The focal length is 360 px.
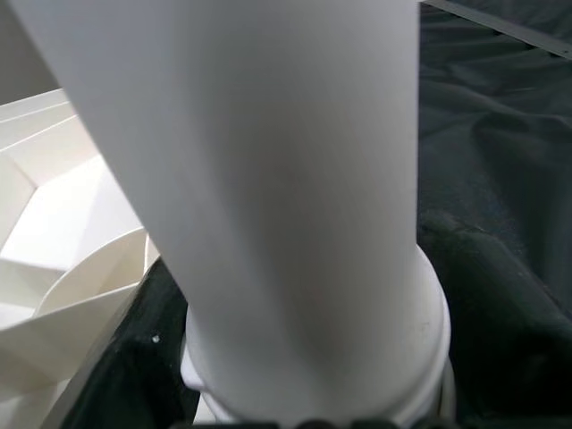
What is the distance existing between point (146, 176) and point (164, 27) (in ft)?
0.077

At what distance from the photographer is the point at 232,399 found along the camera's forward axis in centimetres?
6.1

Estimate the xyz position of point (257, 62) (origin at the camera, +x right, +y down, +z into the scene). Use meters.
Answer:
(-0.003, -0.018, 0.044)

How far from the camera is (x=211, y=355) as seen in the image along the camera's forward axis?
0.205 feet

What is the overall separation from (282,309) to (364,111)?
3.5cm

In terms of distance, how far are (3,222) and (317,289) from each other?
339mm

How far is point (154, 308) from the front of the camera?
0.207 ft

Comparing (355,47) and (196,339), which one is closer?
(355,47)

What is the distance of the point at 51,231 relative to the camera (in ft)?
0.945

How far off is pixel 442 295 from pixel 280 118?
42mm

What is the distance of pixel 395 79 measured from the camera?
0.048 meters

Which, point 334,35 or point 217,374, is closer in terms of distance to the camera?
point 334,35

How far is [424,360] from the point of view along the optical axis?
6.0 centimetres

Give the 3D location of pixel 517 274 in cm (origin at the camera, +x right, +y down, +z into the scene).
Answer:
(4.0, 1.1, 6.2)

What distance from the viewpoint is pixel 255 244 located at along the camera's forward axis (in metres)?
0.057

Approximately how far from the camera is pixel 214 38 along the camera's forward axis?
4.3 centimetres

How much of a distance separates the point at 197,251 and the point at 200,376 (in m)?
0.022

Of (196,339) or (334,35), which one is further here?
(196,339)

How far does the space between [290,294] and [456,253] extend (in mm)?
32

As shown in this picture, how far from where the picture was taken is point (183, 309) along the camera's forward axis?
0.214 feet

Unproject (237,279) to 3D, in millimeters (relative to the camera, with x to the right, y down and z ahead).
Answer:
(-8, 12, 62)
